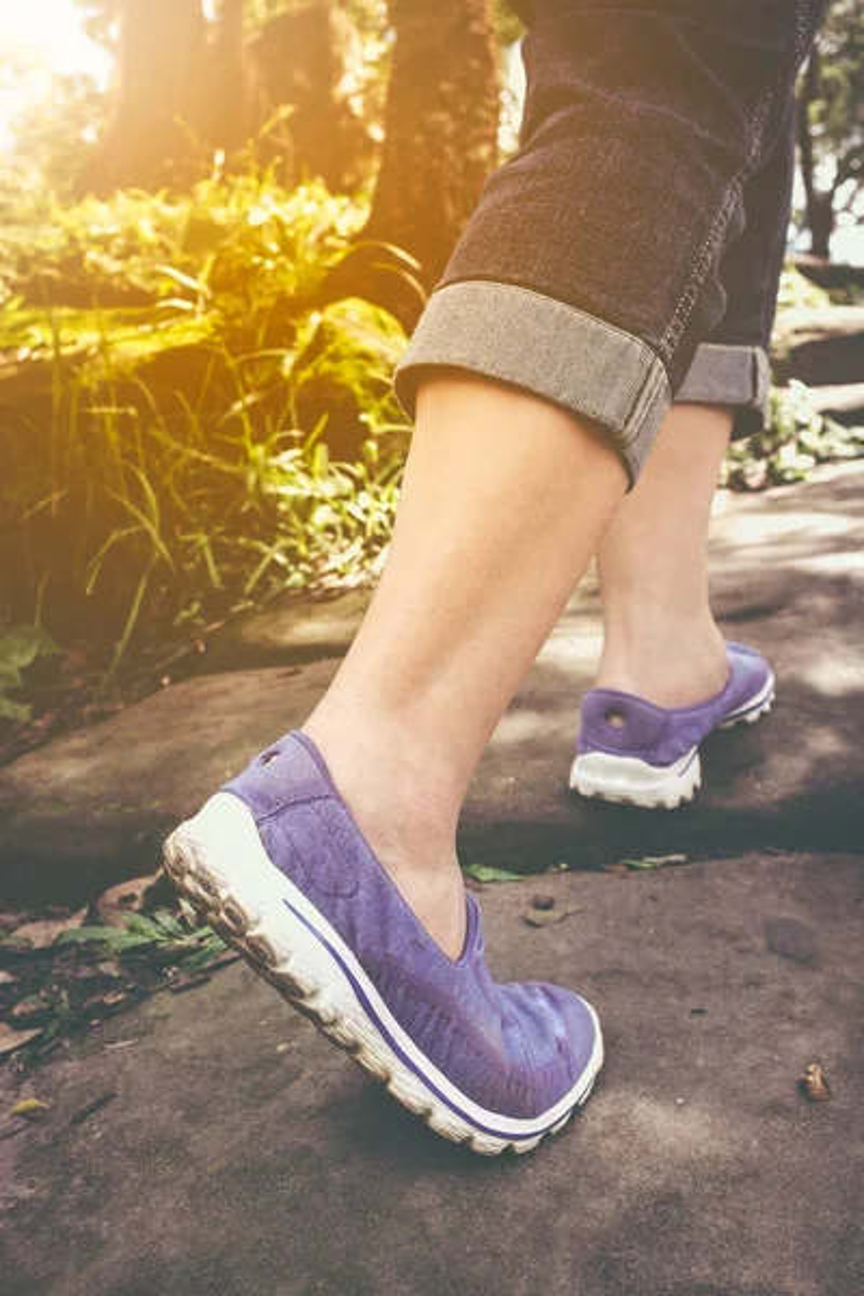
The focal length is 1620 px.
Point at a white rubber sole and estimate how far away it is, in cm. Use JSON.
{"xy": [333, 979], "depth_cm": 79.4}
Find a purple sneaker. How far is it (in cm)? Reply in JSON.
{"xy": [381, 962], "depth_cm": 80.7}
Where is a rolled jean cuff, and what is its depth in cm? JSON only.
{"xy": [543, 359], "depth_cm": 78.9}
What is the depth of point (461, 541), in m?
0.799
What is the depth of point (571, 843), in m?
1.210
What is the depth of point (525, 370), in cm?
79.1
